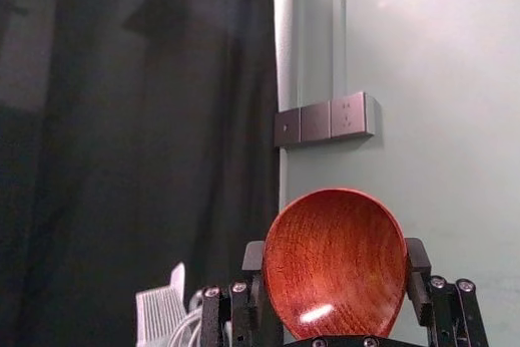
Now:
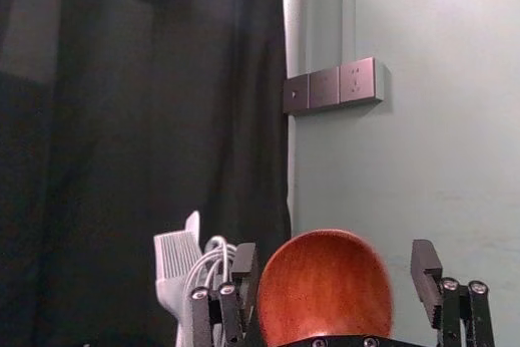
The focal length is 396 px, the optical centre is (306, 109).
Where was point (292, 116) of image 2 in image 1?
[283, 150]
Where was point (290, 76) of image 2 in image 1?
[281, 110]
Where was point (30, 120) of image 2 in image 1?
[16, 156]
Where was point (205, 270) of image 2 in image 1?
[189, 332]
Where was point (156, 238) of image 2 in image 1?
[138, 296]
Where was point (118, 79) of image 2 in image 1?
[108, 113]
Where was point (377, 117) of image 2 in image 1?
[368, 152]
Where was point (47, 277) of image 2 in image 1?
[26, 321]
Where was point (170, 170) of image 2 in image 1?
[159, 206]
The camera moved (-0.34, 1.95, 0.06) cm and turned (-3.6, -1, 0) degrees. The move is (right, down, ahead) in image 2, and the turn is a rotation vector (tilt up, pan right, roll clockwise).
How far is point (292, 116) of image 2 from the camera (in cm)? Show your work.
In image 1: (283, 150)
Lens distortion: small
With the camera's turn undone = (283, 150) rotated by (3.6, 1, 0) degrees = (290, 125)
Shift in y = 125 - 116 = 9 px, too small to triangulate
Depth ≈ 96.3 cm
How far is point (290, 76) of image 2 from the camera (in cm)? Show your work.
In image 1: (281, 110)
Lens distortion: small
With the camera's turn undone = (281, 110) rotated by (3.6, 1, 0) degrees = (288, 85)
Shift in y = 85 - 76 = 9 px, too small to triangulate
Depth ≈ 100.8 cm
